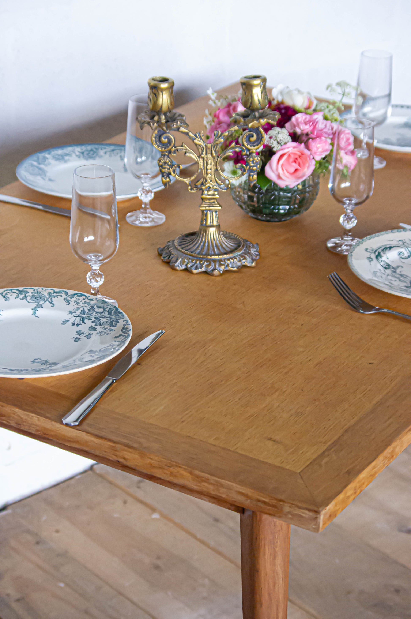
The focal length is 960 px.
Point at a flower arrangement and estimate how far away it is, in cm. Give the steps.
Location: (288, 136)
Edge pixels: (207, 135), (351, 136)
Span in the image = sqrt((351 - 207)^2 + (136 - 135)^2) = 144 px
True span: about 19.6 cm
Distance = focal length * true span / span in the image = 960 * 19.6 / 144 = 130.7 cm
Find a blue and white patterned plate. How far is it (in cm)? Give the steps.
Location: (71, 157)
Edge pixels: (17, 167), (174, 178)
Span in the image = sqrt((174 - 17)^2 + (178 - 167)^2) = 157 px
True span: about 25.5 cm
Distance = focal length * true span / span in the image = 960 * 25.5 / 157 = 155.9 cm
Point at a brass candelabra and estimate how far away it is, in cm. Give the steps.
Location: (208, 174)
Edge pixels: (210, 274), (242, 77)
Span in the image = sqrt((242 - 210)^2 + (274 - 77)^2) = 200 px
True span: about 25.6 cm
Distance = focal length * true span / span in the image = 960 * 25.6 / 200 = 122.9 cm
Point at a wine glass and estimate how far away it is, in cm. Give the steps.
Location: (93, 221)
Edge pixels: (93, 164), (98, 298)
Span in the image = sqrt((98 - 93)^2 + (298 - 164)^2) = 134 px
True span: about 15.9 cm
Distance = focal length * true span / span in the image = 960 * 15.9 / 134 = 113.9 cm
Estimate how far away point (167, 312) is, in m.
1.159
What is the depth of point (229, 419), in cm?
99.3
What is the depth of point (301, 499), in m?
0.910
